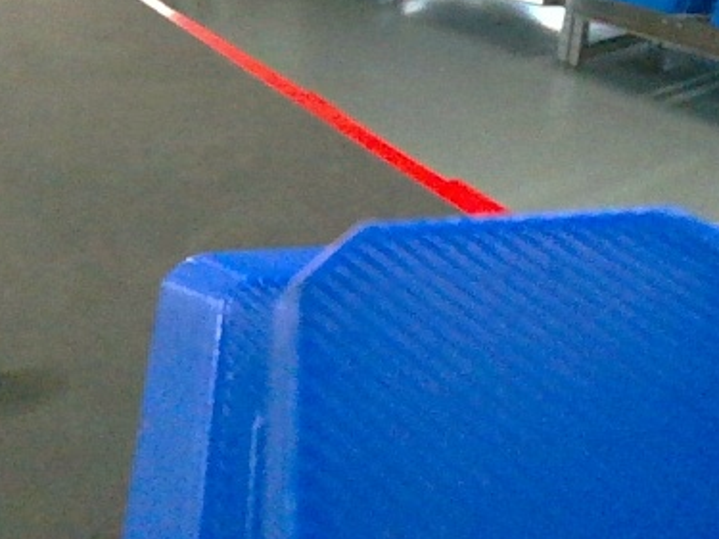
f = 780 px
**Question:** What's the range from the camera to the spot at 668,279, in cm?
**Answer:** 7.5cm

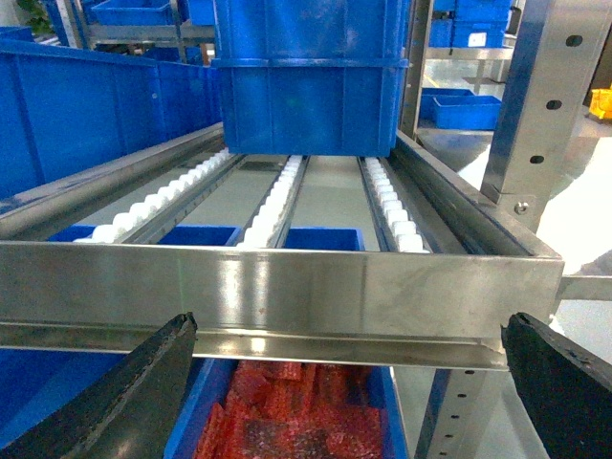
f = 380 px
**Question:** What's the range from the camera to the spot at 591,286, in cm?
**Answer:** 42.4cm

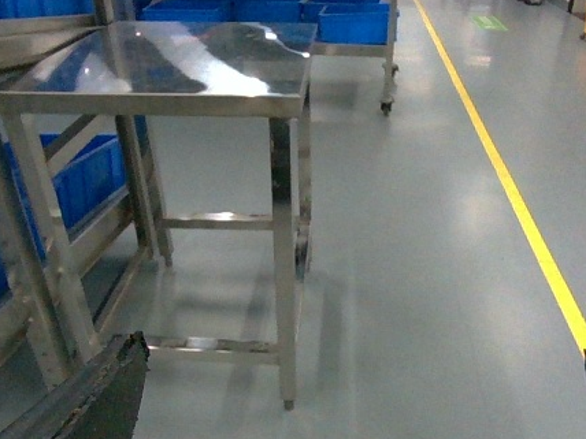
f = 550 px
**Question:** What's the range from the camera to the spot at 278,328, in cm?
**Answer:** 117.7cm

